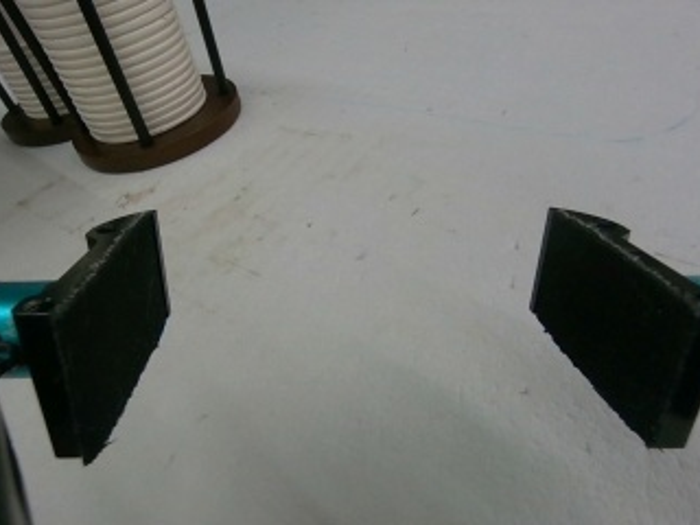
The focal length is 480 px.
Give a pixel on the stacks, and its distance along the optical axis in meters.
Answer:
(145, 60), 0.242 meters

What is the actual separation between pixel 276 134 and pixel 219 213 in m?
0.071

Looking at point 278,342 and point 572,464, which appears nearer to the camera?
point 572,464

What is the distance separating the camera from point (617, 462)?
4.56 inches

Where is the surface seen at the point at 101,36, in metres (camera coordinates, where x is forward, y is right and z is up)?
(0.217, -0.119, 0.108)

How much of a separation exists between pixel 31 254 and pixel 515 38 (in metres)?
0.307

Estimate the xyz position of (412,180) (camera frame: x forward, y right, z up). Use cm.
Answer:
(21.1, 2.7, 3.6)

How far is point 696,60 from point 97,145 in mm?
323

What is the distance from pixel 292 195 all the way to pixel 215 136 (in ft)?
0.282

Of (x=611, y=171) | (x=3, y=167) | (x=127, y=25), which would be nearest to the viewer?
(x=611, y=171)

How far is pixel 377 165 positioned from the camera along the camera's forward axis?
8.88 inches

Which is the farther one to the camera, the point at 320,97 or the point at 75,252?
the point at 320,97

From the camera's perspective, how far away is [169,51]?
0.250 meters

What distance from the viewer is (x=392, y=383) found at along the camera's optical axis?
0.457 feet

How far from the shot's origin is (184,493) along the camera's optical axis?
12.3 centimetres

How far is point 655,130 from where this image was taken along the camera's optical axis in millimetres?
211

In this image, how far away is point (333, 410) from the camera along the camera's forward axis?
0.136m

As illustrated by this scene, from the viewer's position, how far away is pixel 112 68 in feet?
0.746
